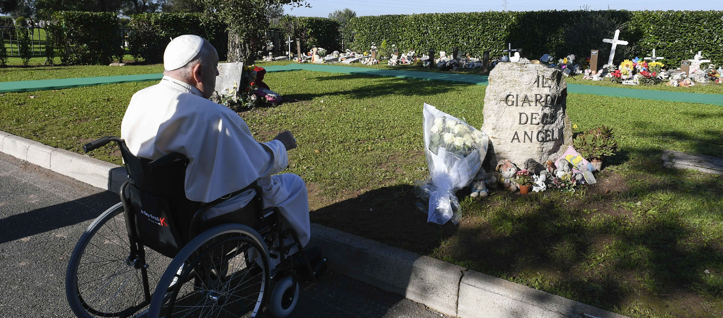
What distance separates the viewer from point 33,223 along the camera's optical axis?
380cm

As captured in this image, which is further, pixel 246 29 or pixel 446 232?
pixel 246 29

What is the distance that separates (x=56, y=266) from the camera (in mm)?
3123

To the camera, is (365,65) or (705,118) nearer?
(705,118)

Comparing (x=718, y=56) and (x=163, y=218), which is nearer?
(x=163, y=218)

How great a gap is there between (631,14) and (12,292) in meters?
18.0

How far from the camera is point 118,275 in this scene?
2914 mm

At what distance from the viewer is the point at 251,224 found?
2387 millimetres

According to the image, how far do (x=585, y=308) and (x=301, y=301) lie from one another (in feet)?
4.95

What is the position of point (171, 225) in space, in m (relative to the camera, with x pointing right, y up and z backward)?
(-0.84, -0.29, -2.12)

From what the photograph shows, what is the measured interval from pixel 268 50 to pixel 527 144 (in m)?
18.7

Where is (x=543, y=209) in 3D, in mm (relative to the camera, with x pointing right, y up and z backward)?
(1414, -394, -3752)

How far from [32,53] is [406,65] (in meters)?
15.0

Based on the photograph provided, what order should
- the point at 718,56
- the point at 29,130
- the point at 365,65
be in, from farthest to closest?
the point at 365,65, the point at 718,56, the point at 29,130

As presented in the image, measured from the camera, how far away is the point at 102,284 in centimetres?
284

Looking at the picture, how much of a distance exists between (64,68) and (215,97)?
33.4 ft

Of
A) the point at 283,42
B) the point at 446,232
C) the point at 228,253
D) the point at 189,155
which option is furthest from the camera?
the point at 283,42

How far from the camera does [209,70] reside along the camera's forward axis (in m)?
2.25

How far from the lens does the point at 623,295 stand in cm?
262

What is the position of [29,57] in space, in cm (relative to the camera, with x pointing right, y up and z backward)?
(-1149, 352, -1670)

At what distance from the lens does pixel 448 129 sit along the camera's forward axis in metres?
4.17

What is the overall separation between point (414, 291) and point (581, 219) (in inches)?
60.8

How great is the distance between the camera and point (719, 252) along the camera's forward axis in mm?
3064
